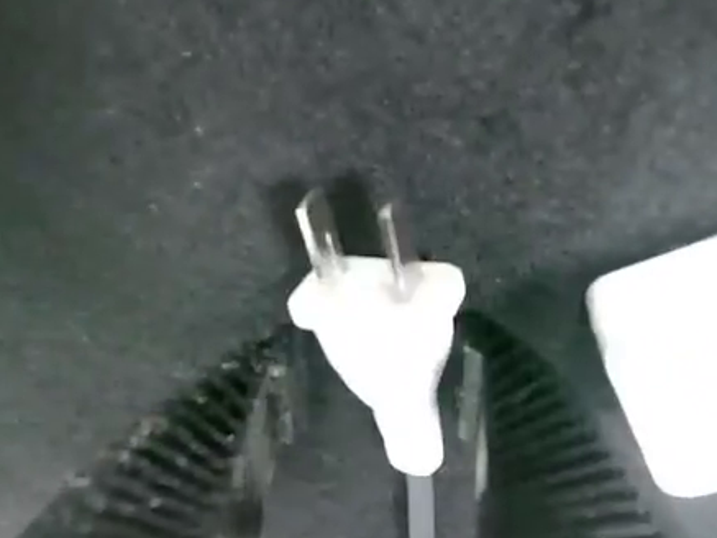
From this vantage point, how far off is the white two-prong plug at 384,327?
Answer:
about 11 centimetres
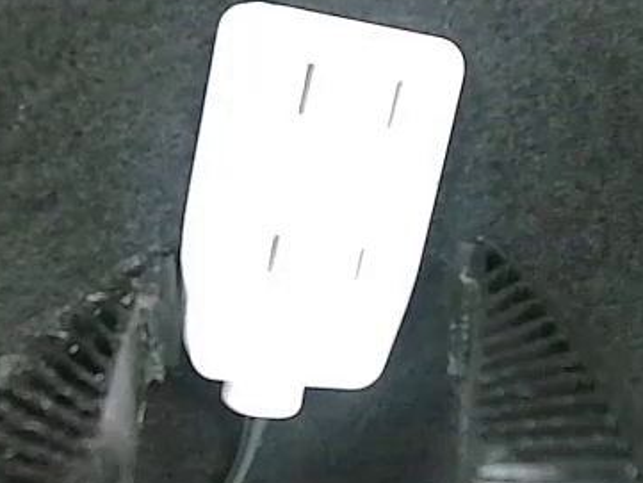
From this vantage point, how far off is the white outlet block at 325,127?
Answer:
about 10 centimetres
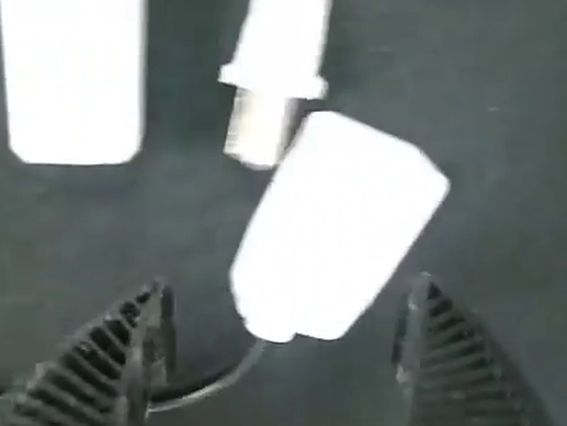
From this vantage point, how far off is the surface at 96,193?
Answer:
about 15 centimetres
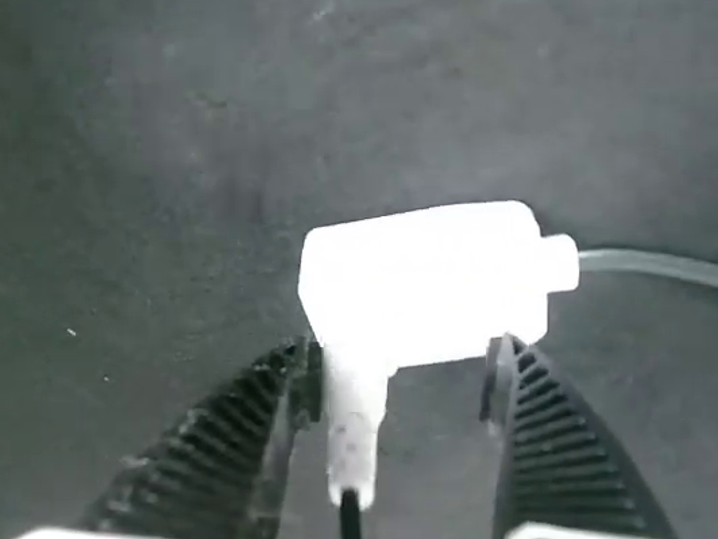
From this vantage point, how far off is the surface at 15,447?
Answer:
about 20 centimetres
